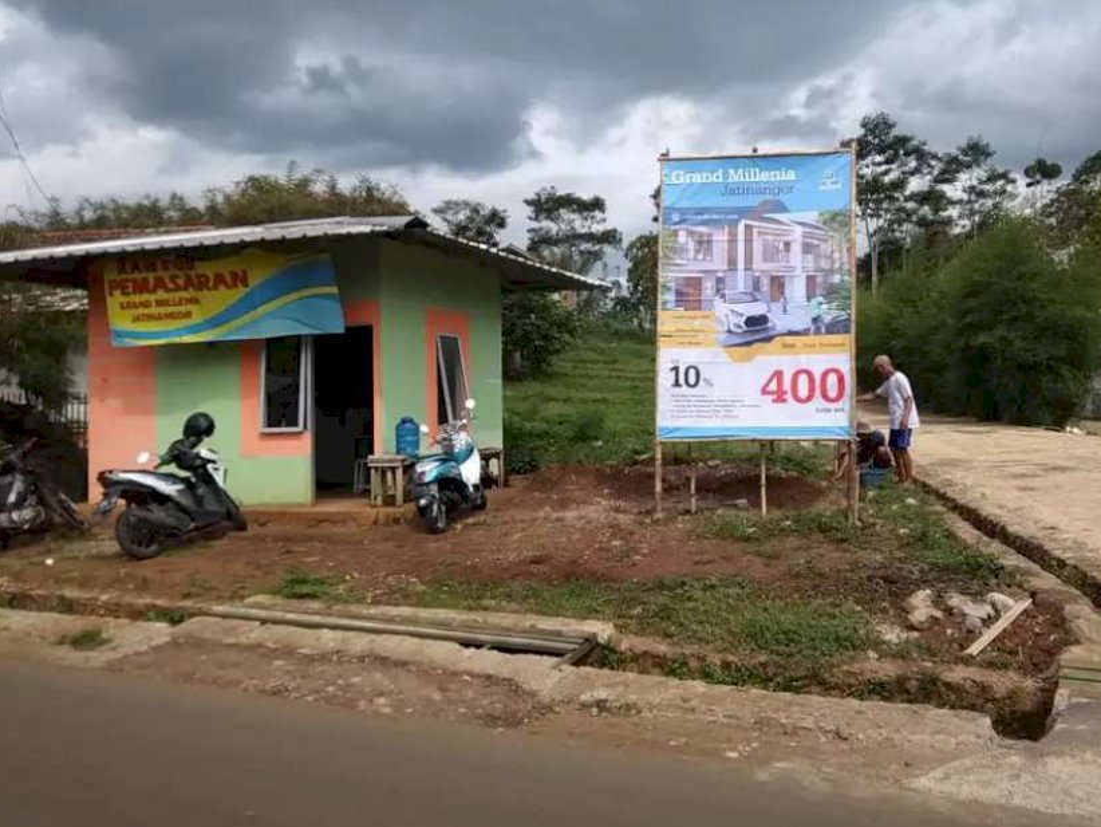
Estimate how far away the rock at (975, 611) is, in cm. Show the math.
Edges: (961, 604), (993, 615)
Actual span ~ 21.9 cm
Span in pixels = sqrt((993 - 961)**2 + (615 - 604)**2) = 34 px
Focal length ~ 1000 px
Depth = focal length * actual span / span in pixels = 1000 * 21.9 / 34 = 644.1 cm
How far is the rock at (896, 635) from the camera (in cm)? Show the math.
Edges: (875, 627), (917, 637)
Actual span ~ 25.7 cm
Span in pixels = sqrt((917 - 875)**2 + (637 - 627)**2) = 43 px
Depth = focal length * actual span / span in pixels = 1000 * 25.7 / 43 = 597.7 cm
